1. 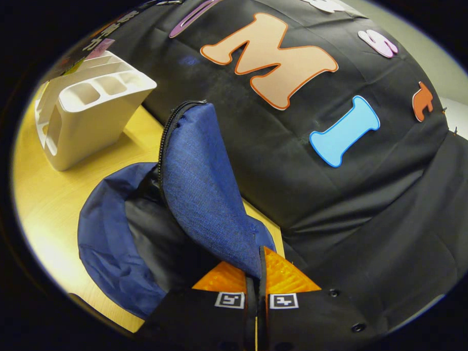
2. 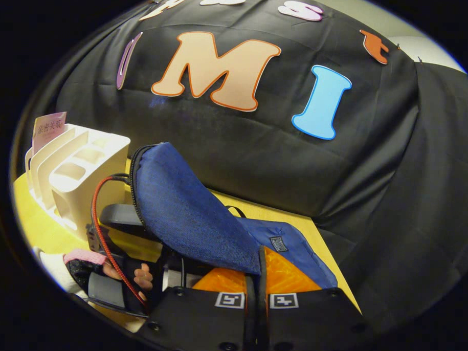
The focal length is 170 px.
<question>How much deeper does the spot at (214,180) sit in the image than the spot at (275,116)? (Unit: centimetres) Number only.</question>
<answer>11.7</answer>
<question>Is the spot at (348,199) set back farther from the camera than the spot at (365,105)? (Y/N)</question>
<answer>Y</answer>
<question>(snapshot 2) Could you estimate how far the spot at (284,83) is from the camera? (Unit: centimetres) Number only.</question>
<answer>43.4</answer>
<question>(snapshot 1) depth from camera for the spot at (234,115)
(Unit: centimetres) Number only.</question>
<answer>49.4</answer>
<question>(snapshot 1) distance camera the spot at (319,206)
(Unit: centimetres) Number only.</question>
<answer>60.1</answer>
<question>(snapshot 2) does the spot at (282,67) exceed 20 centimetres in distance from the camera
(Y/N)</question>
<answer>Y</answer>
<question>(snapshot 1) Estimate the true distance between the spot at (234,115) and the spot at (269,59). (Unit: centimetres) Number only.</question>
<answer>24.4</answer>
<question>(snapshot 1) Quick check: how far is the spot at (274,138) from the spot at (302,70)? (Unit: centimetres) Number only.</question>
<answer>27.7</answer>
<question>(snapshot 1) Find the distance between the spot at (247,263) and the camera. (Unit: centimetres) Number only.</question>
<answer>9.2</answer>
